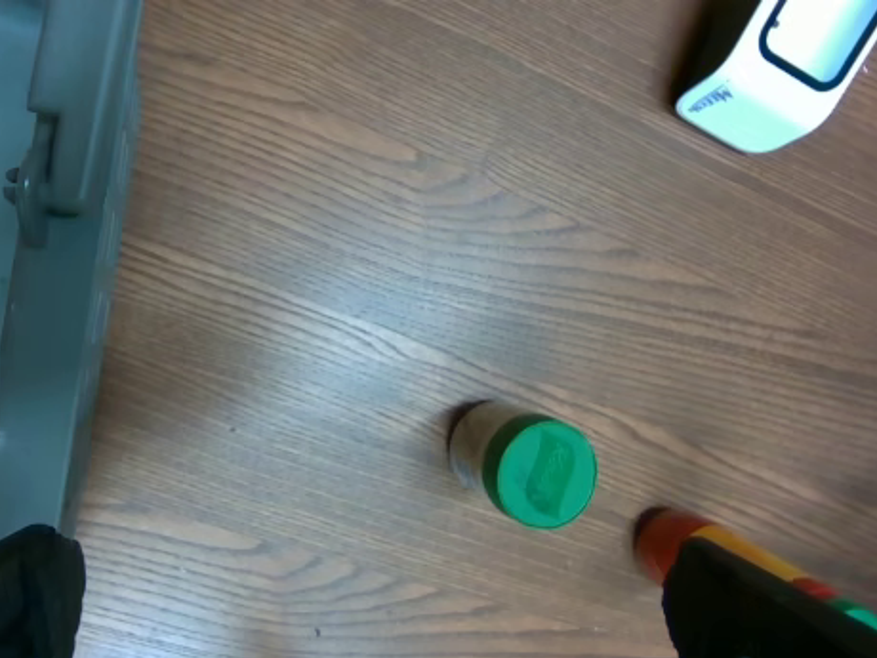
* **the green-lidded jar @ <521, 454> distance from fingertips:** 28.1 centimeters
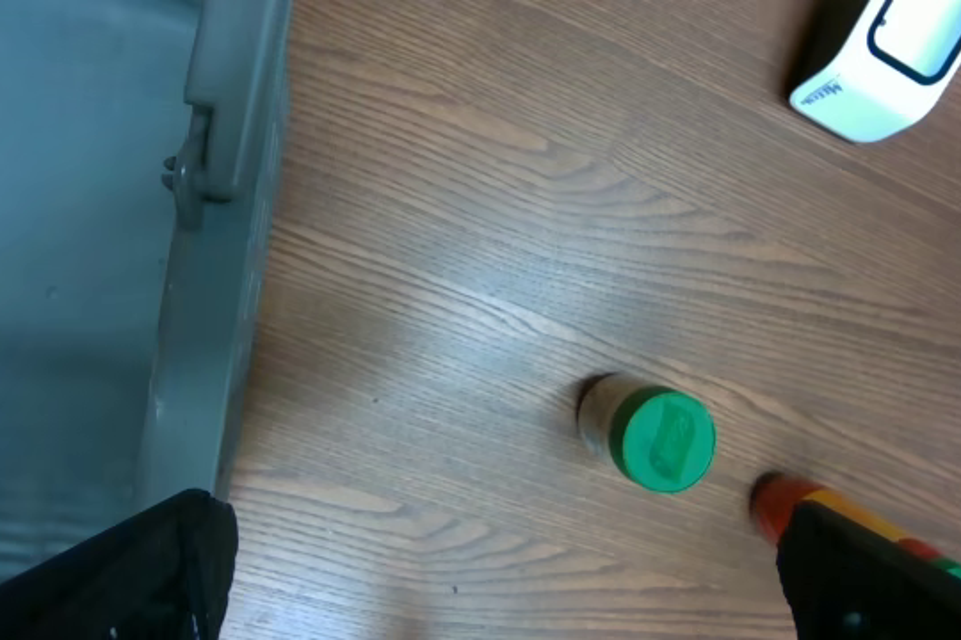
* **the green-lidded jar @ <648, 432> distance from fingertips:** 28.4 centimeters
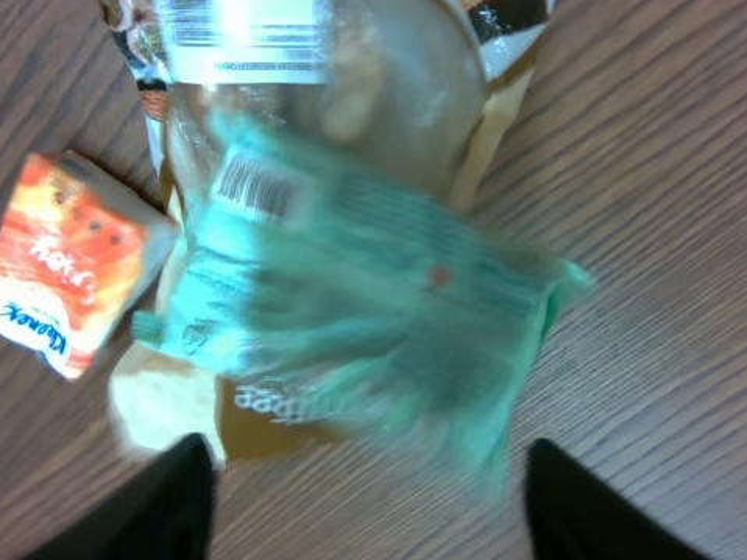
* **the packet @ <83, 242> distance from fingertips:** 14.8 centimeters
